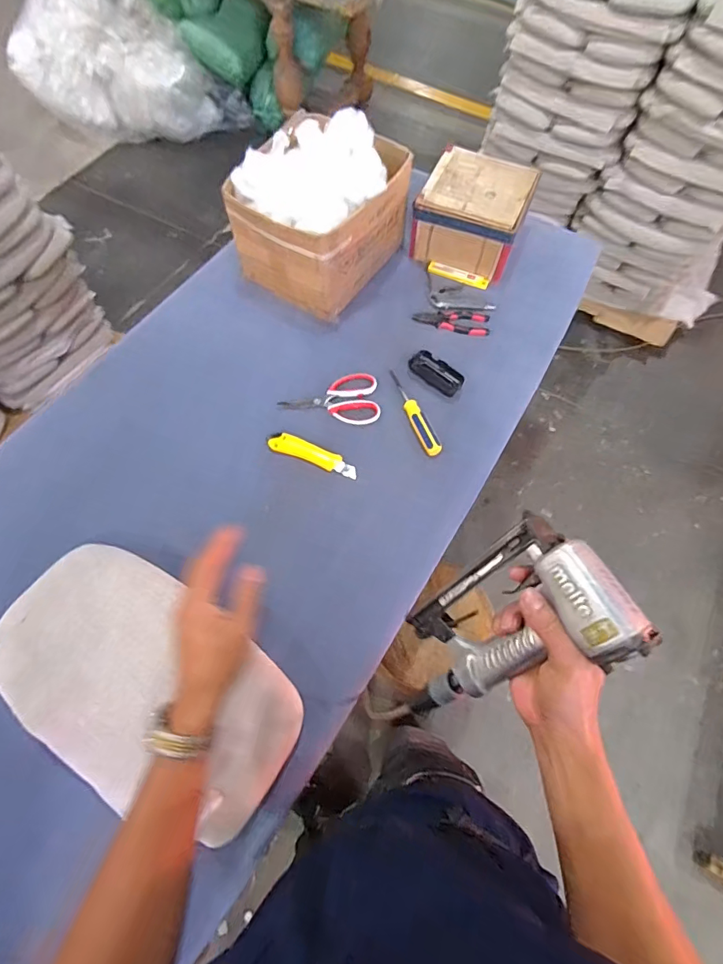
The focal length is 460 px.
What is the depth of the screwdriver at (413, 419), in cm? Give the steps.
Opposite edges: (390, 370), (438, 455)
Actual span parallel to the image plane ≈ 18.1 cm
Span in the image = √((438 - 390)² + (455 - 370)²) = 98 px
Distance = focal length × actual span / span in the image = 460 × 18.1 / 98 = 85.0 cm
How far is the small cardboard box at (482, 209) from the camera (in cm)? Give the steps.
Opposite edges: (489, 156), (445, 276)
Actual span parallel to the image plane ≈ 27.8 cm
Span in the image = √((489 - 445)² + (276 - 156)²) = 128 px
Distance = focal length × actual span / span in the image = 460 × 27.8 / 128 = 99.9 cm
